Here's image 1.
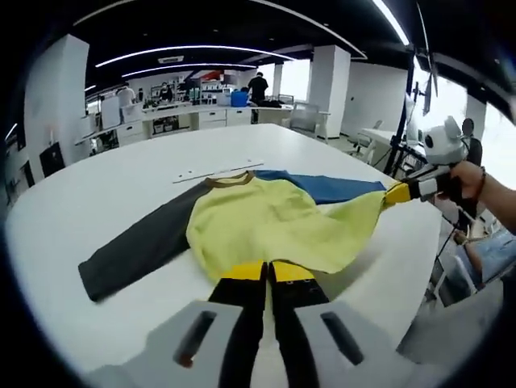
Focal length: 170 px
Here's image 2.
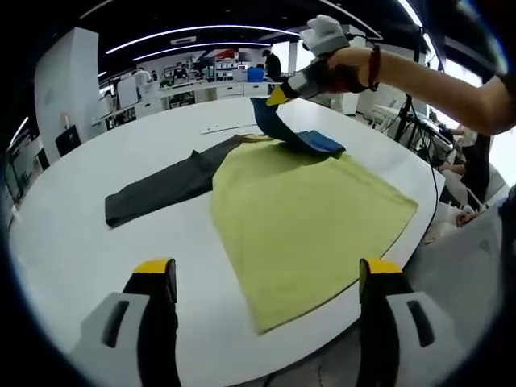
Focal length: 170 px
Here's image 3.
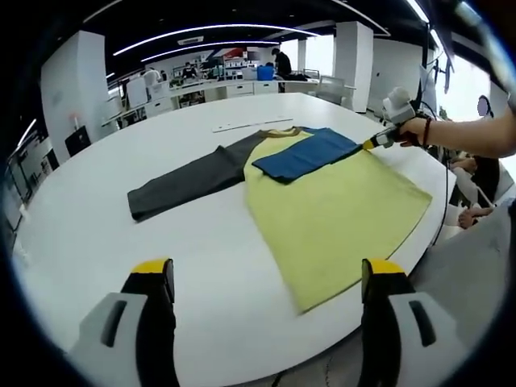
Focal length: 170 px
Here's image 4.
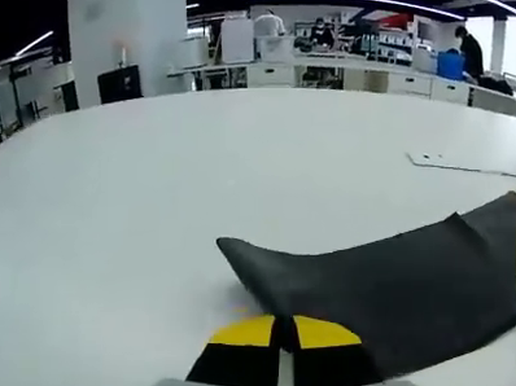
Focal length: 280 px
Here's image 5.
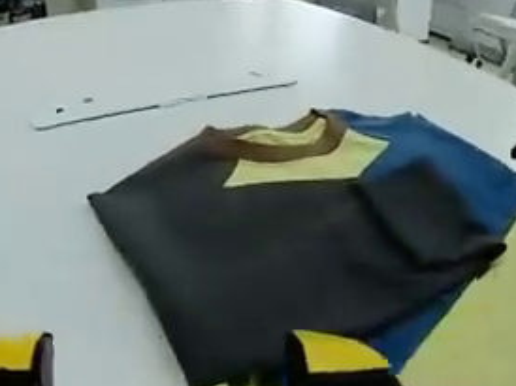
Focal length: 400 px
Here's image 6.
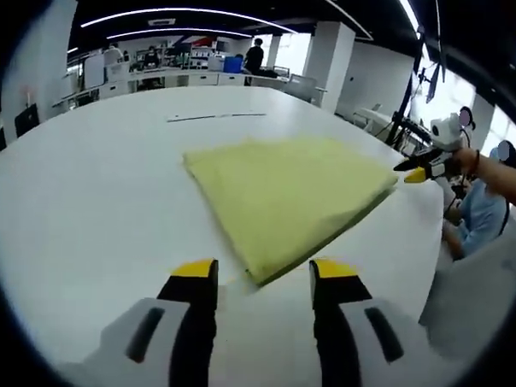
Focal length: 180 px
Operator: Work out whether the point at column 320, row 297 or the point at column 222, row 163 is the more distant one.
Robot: Between the point at column 320, row 297 and the point at column 222, row 163, the one lying at greater depth is the point at column 222, row 163.
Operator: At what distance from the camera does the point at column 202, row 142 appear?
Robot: The depth of the point at column 202, row 142 is 0.31 metres.
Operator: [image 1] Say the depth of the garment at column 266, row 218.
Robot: In camera coordinates, the garment at column 266, row 218 has a depth of 0.33 metres.
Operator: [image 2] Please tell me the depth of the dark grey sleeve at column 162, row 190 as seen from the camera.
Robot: The camera is separated from the dark grey sleeve at column 162, row 190 by 0.28 metres.
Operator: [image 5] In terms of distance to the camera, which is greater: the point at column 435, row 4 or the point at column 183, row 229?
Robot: Of the pair the point at column 435, row 4 and the point at column 183, row 229, the one farther out is the point at column 435, row 4.
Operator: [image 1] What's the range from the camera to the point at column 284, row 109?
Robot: From the lens, the point at column 284, row 109 is about 2.71 metres away.
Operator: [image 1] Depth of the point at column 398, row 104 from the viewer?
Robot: From the look of it, the point at column 398, row 104 is 3.01 metres from the camera.
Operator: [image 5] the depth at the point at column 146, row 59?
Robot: The point at column 146, row 59 appears at a camera distance of 0.50 metres.
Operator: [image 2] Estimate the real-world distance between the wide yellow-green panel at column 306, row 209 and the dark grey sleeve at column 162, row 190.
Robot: The distance from the wide yellow-green panel at column 306, row 209 to the dark grey sleeve at column 162, row 190 is 0.26 metres.
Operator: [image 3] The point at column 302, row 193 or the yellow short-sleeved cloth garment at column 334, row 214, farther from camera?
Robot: From the camera's viewpoint, the farther of the point at column 302, row 193 and the yellow short-sleeved cloth garment at column 334, row 214 is the point at column 302, row 193.
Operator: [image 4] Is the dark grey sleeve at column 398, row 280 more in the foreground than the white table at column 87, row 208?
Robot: yes
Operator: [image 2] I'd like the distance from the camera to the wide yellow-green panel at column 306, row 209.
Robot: The wide yellow-green panel at column 306, row 209 lies at roughly 0.26 metres from the camera.
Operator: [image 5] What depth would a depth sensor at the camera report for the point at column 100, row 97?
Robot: The range from the camera to the point at column 100, row 97 is 0.39 metres.
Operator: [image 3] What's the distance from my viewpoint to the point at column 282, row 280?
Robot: From the lens, the point at column 282, row 280 is about 0.17 metres away.
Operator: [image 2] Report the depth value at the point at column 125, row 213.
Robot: Along the camera's viewing axis, the point at column 125, row 213 is 0.23 metres out.
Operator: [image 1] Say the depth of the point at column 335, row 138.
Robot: The distance from the camera to the point at column 335, row 138 is 4.39 metres.
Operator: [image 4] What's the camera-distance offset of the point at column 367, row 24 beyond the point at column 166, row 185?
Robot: The depth gap between the point at column 166, row 185 and the farther point at column 367, row 24 is 4.39 metres.
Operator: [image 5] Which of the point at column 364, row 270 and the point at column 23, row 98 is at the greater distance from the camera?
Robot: Of the point at column 364, row 270 and the point at column 23, row 98, the one with the larger depth is the point at column 23, row 98.
